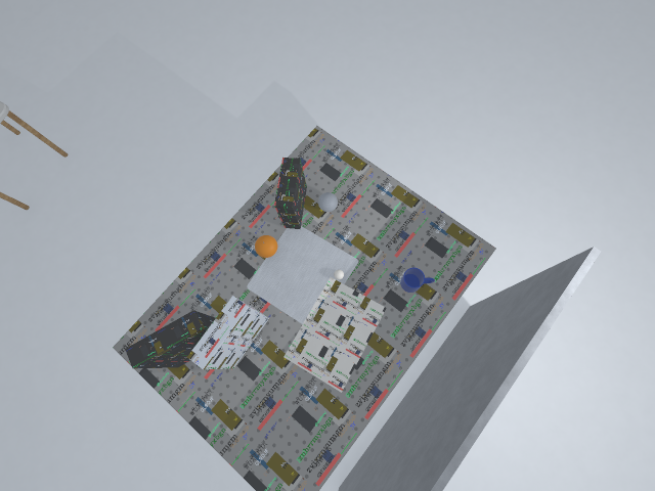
The camera is separated from the mug seen at column 413, row 279 by 4.2 feet.
Of the surface at column 326, row 316 and the surface at column 563, row 77, the one with the larger depth is the surface at column 563, row 77.
Measured point to point, the surface at column 563, row 77 and the box seen at column 291, row 193 are 6.9 feet apart.
Of the two, the surface at column 174, row 327 and the surface at column 265, row 321, the one nearest the camera is the surface at column 174, row 327.
